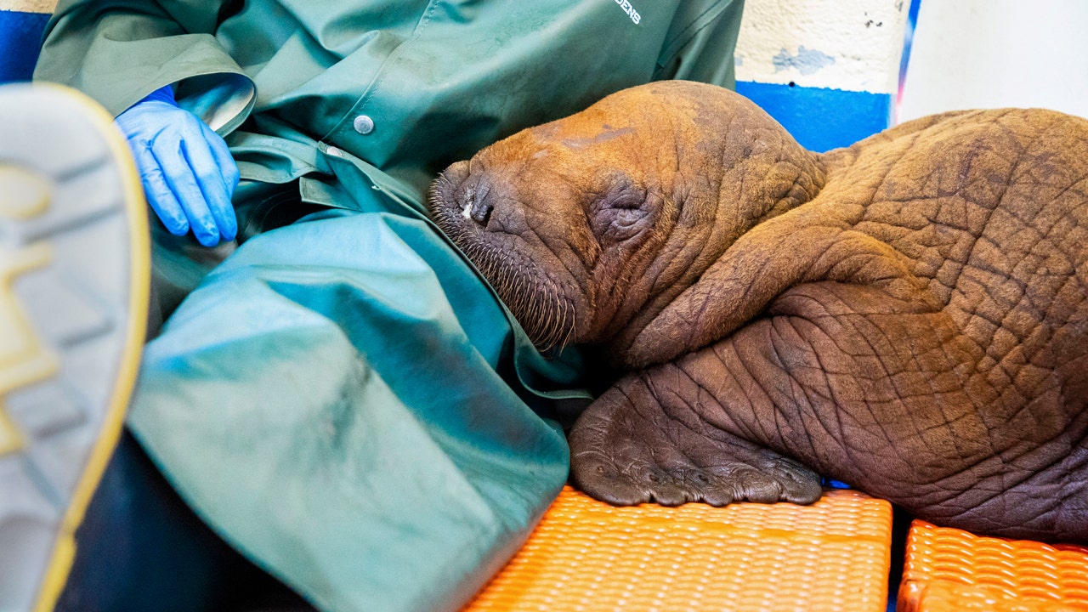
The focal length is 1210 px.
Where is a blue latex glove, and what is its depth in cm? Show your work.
Pixel: (182, 167)
Edges: (144, 98), (223, 239)
Size in the image = sqrt((223 - 144)^2 + (239 - 98)^2) = 162 px
Real size: about 15.0 cm
Depth = focal length * real size / size in the image = 1210 * 15.0 / 162 = 112.0 cm
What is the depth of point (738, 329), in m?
1.209
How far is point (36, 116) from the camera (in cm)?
74.3
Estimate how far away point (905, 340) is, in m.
1.117
